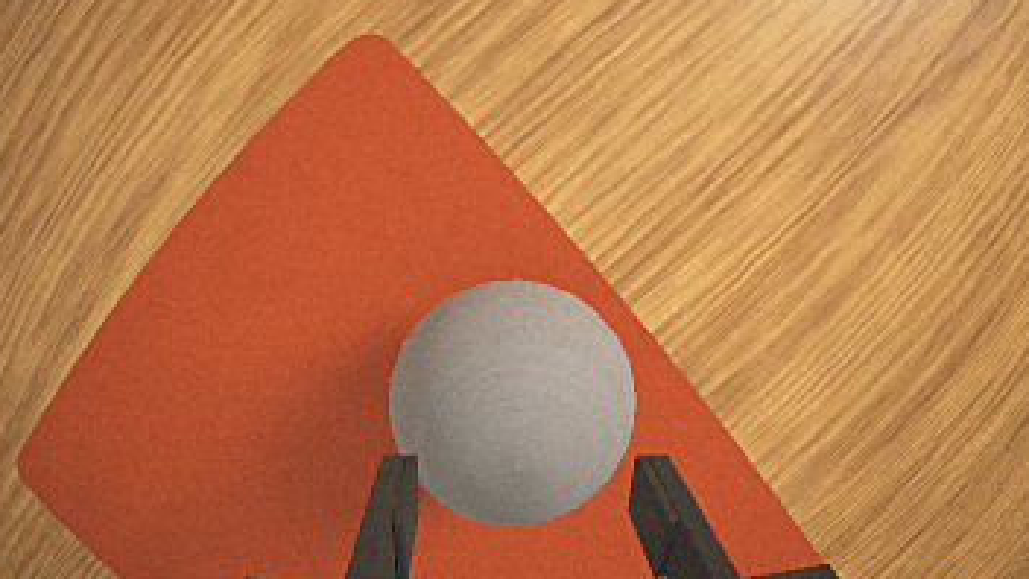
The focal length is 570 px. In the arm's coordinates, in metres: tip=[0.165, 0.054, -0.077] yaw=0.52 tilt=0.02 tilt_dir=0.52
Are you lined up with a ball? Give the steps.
Ball: pixel (513, 402)
Spot straight below the gripper: (519, 445)
Gap right in the image: about -0.002 m
Gap up in the image: about 0.009 m
Image right, in the arm's axes = (cos(yaw), sin(yaw)) = (cos(0.52), sin(0.52)) = (0.868, 0.497)
Image up, in the arm's axes = (-sin(yaw), cos(yaw)) = (-0.497, 0.868)
Move = gap right * image right + gap up * image up = -0.002 * (0.868, 0.497) + 0.009 * (-0.497, 0.868) = (-0.006, 0.007) m
New position = tip + move = (0.165, 0.054) + (-0.006, 0.007) = (0.159, 0.061) m
Distance to move = sqrt((-0.006)^2 + 0.007^2) = 0.009 m
Lined up (within 0.02 m)? 0.009 < 0.02, so yes
